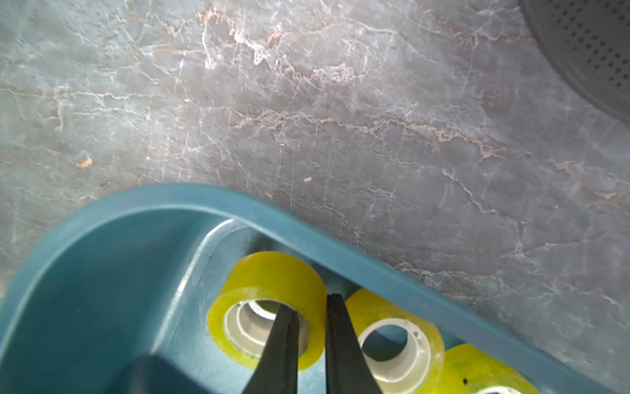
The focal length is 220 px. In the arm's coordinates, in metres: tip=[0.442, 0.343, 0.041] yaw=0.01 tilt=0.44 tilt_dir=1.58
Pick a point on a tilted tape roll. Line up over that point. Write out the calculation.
Tilted tape roll: pixel (272, 273)
Going straight down, the gripper lands at: (311, 316)
Gap right in the image ≈ -0.015 m
Gap up in the image ≈ 0.022 m
Image right, in the arm's axes = (cos(yaw), sin(yaw)) = (cos(0.01), sin(0.01)) = (1.000, 0.010)
Image up, in the arm's axes = (-sin(yaw), cos(yaw)) = (-0.010, 1.000)
Move = gap right * image right + gap up * image up = -0.015 * (1.000, 0.010) + 0.022 * (-0.010, 1.000) = (-0.015, 0.022) m
New position = tip + move = (0.442, 0.343) + (-0.015, 0.022) = (0.427, 0.365) m
Distance to move = sqrt((-0.015)^2 + 0.022^2) = 0.027 m
Lined up before moving (within 0.02 m)? 0.027 >= 0.02, so no
